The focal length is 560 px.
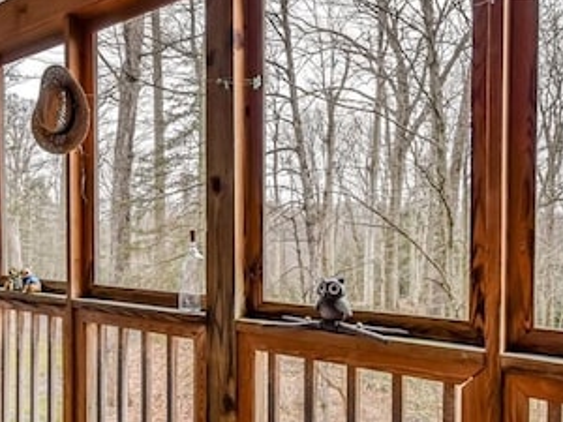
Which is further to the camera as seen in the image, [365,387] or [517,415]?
[365,387]

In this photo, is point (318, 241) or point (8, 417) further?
point (8, 417)

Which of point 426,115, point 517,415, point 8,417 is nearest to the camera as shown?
point 517,415

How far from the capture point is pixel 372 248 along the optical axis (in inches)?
72.0

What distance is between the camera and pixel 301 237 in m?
1.98

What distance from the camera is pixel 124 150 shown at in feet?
8.29

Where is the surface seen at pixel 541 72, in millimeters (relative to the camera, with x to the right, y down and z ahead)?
(694, -368, 1559)

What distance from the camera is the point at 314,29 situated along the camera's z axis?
1.97 metres

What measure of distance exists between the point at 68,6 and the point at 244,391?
73.5 inches

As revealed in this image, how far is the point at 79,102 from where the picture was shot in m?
2.45

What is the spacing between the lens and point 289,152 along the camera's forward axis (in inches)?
79.6

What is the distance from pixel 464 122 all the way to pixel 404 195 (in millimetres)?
279

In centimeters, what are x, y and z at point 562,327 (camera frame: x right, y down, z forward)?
(74, 31, 150)

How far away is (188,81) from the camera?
2343 millimetres

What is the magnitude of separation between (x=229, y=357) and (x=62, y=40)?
1.81 metres

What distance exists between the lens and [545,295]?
5.02ft

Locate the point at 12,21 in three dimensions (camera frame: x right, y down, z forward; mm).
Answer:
(-1365, -953, 2861)

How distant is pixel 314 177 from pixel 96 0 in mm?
1303

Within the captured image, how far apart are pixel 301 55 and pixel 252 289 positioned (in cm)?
85

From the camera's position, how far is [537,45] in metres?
1.56

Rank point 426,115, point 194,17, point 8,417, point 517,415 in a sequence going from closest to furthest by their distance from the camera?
point 517,415, point 426,115, point 194,17, point 8,417

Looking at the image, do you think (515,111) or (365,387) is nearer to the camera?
(515,111)

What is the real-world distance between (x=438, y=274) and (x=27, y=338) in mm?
2311
